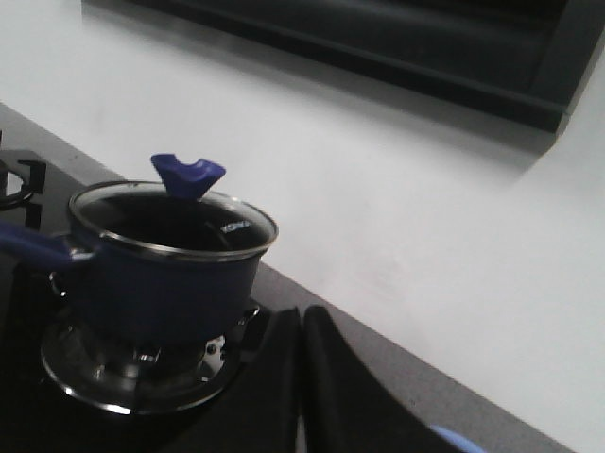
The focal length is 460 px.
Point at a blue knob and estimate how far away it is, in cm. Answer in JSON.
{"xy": [187, 176], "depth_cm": 38.5}
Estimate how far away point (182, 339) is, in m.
0.37
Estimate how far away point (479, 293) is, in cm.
52.8
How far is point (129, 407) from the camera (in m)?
0.37
